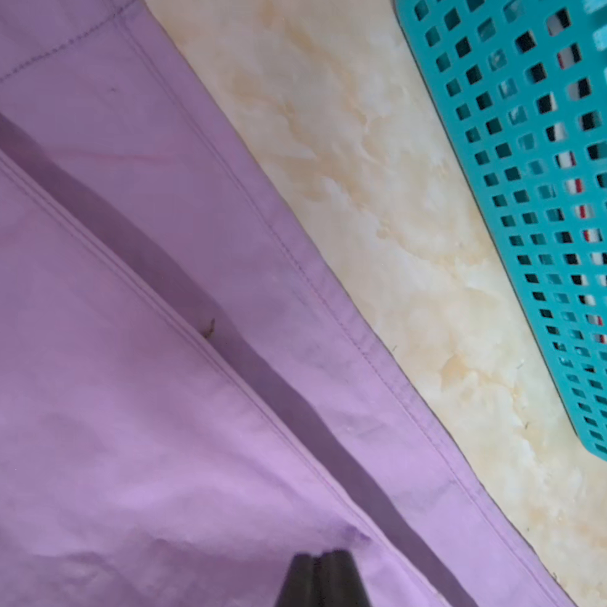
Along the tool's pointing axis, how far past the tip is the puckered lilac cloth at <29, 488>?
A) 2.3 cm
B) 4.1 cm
A
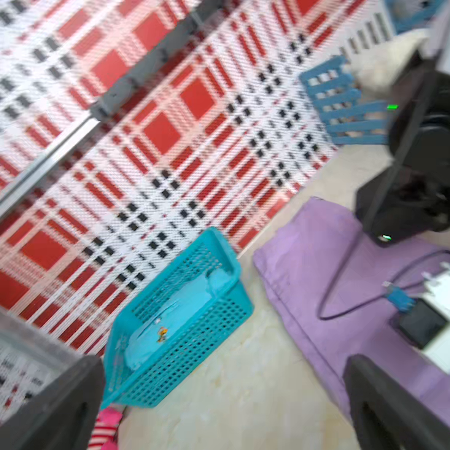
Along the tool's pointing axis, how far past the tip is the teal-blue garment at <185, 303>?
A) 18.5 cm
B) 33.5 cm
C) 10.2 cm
B
